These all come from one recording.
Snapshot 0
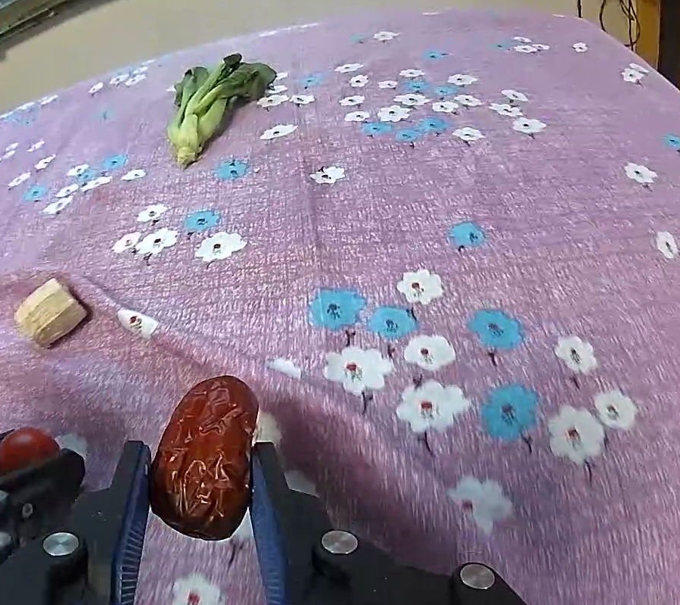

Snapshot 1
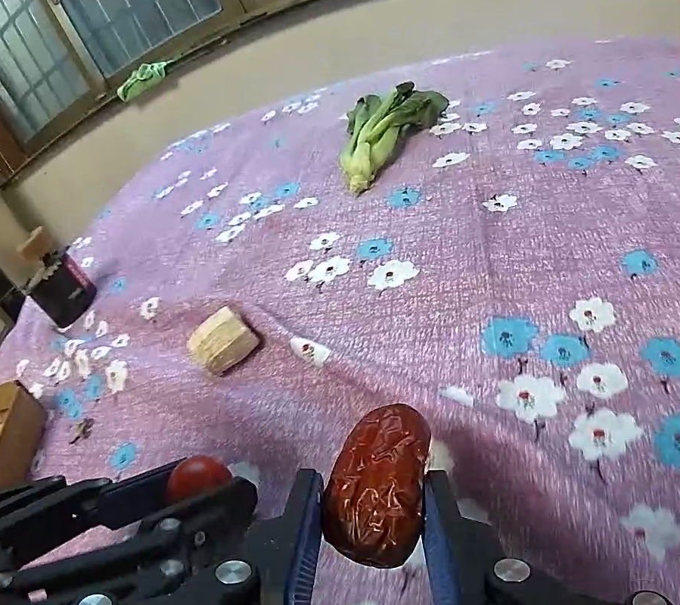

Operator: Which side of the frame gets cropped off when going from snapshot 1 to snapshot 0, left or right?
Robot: left
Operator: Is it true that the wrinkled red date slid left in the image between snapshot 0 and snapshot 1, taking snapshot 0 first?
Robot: no
